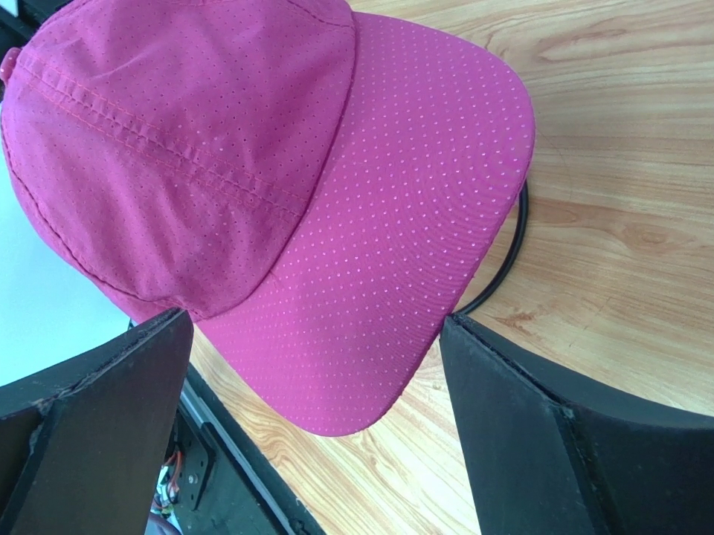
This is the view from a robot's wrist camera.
camera depth of the magenta hat near [234, 167] (centimetres)	17.2
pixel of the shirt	Not visible.
